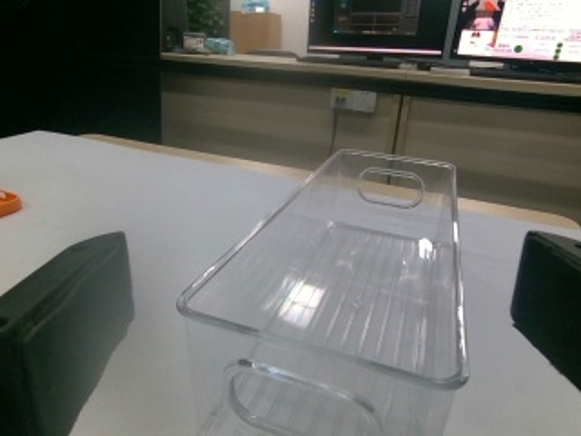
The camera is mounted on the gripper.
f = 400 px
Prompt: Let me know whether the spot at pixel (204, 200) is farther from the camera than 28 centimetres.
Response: Yes.

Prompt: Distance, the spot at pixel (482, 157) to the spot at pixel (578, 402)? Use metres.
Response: The straight-line distance between the spot at pixel (482, 157) and the spot at pixel (578, 402) is 1.403 metres.

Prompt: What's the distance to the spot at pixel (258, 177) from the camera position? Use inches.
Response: The spot at pixel (258, 177) sits 19.2 inches from the camera.

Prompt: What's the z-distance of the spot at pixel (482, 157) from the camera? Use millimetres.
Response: Along the camera's viewing axis, the spot at pixel (482, 157) is 1450 millimetres out.

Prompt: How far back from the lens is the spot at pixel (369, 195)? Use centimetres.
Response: Relative to the camera, the spot at pixel (369, 195) sits at a depth of 37.1 centimetres.

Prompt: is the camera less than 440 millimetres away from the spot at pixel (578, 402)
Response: Yes.

